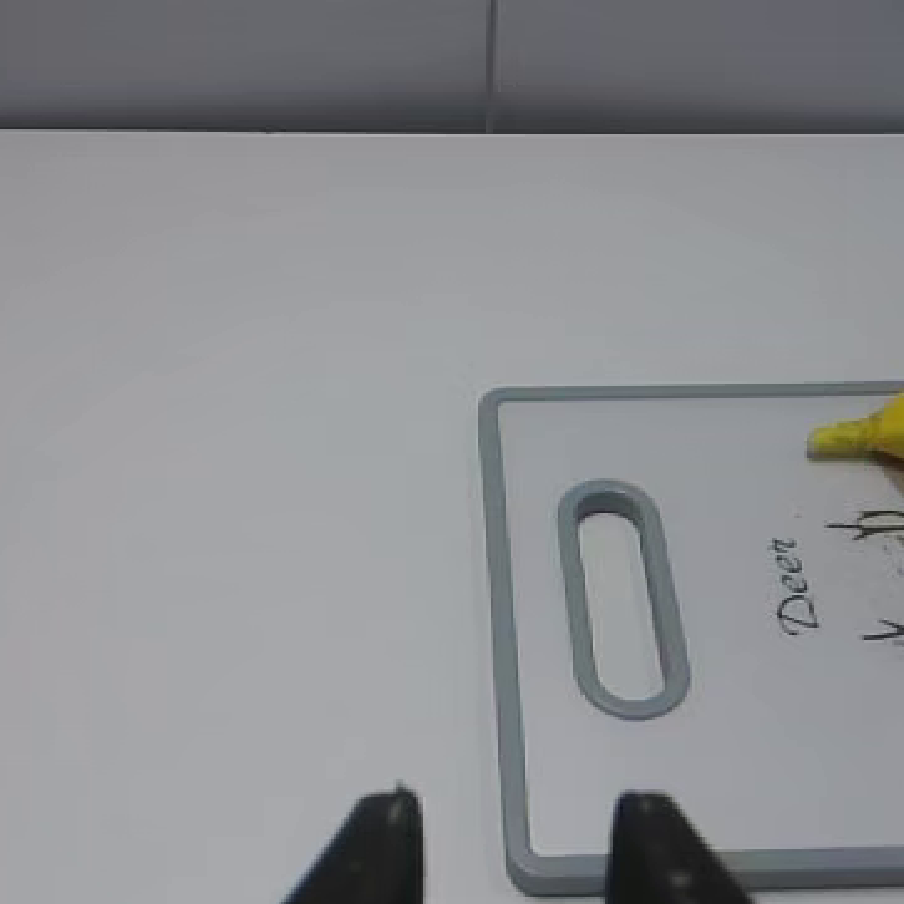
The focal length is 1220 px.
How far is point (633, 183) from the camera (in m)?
0.641
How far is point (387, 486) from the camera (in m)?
0.494
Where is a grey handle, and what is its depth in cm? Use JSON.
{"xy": [621, 499], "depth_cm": 48.4}
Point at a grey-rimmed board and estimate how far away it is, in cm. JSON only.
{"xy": [820, 748], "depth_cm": 40.9}
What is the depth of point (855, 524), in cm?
47.6
